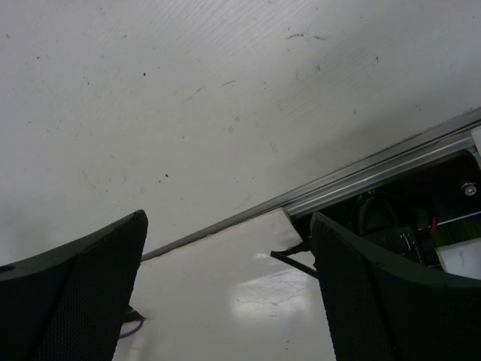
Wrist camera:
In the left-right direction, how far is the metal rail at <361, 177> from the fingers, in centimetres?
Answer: 13.9 cm right.
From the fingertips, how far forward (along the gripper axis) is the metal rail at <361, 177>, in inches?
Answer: Around 5.2 in forward.
